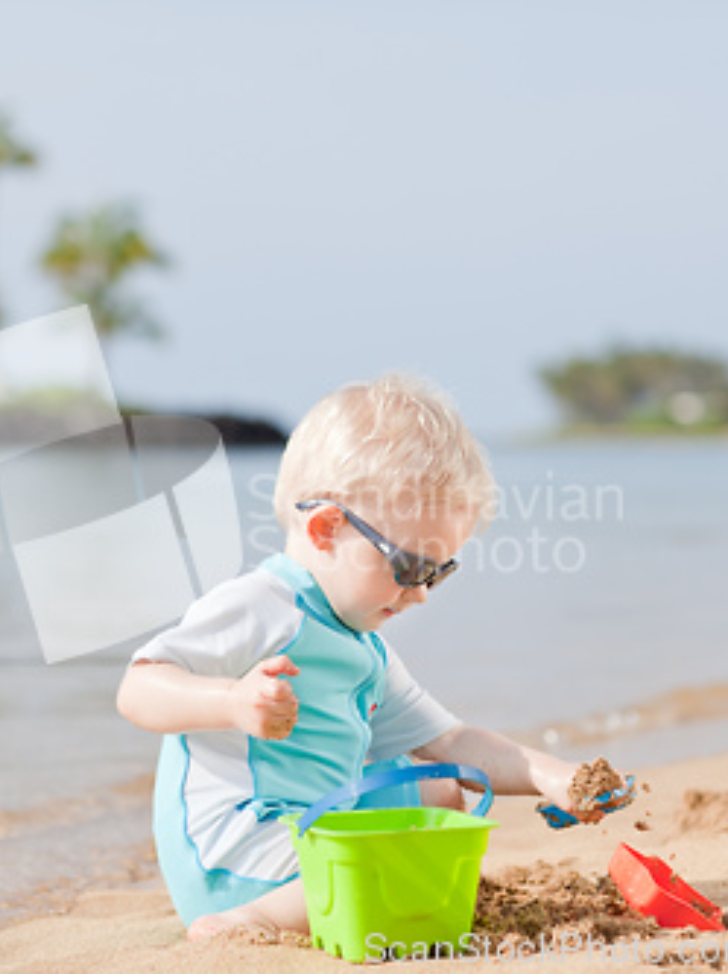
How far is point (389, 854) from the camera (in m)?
2.230
